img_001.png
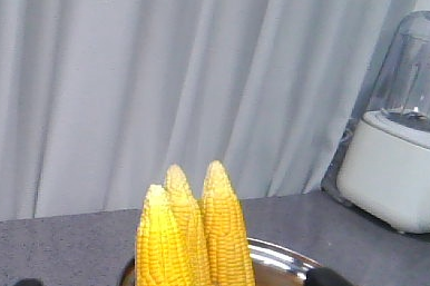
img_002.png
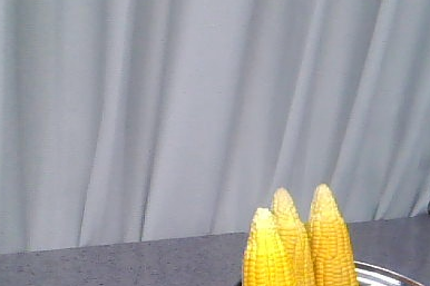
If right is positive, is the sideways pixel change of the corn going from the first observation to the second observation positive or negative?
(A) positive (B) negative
(A) positive
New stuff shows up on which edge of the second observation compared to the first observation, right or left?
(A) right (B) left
(B) left
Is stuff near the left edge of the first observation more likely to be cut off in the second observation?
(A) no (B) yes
(A) no
